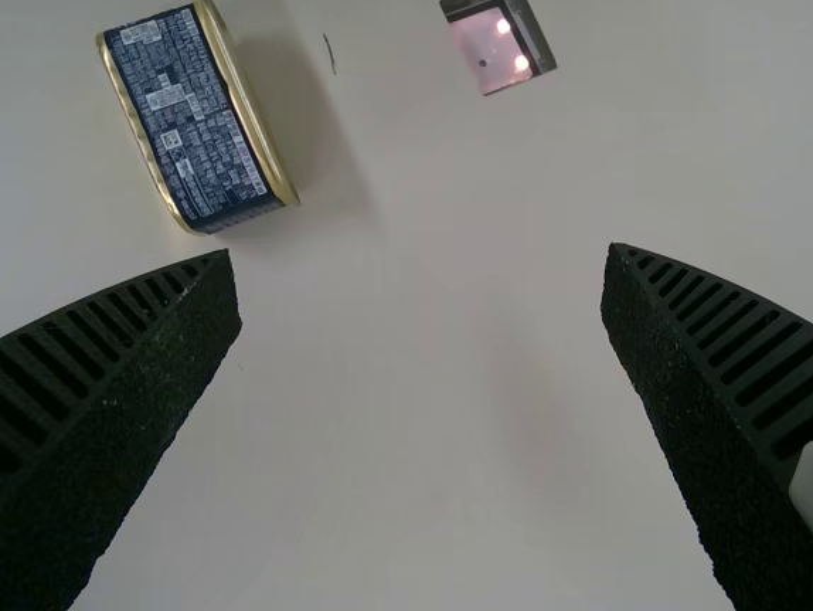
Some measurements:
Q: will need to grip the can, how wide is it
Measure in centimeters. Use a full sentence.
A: The span of the can from edge to edge is 5.1 centimeters.
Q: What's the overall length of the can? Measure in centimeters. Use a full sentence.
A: Measured end to end, the can is approximately 9.5 centimeters.
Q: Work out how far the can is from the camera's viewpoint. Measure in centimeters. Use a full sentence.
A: The camera sees the can at a depth of 23.6 centimeters.
